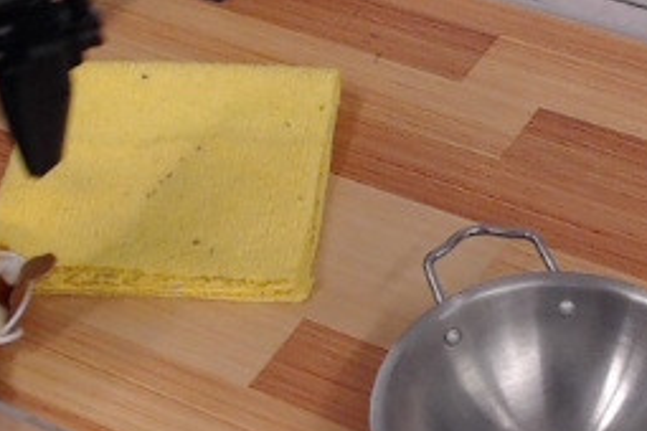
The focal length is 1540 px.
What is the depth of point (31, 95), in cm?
41.2
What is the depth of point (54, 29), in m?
0.406
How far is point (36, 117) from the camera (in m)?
0.420
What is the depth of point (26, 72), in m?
0.405
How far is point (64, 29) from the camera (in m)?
0.412
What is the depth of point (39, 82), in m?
0.410
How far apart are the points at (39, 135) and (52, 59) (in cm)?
2.9
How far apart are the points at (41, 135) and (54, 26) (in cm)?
3.5
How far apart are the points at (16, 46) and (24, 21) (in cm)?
0.7
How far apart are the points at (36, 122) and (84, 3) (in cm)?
3.5
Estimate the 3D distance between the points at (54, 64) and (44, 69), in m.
0.003
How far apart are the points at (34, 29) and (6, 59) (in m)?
0.013
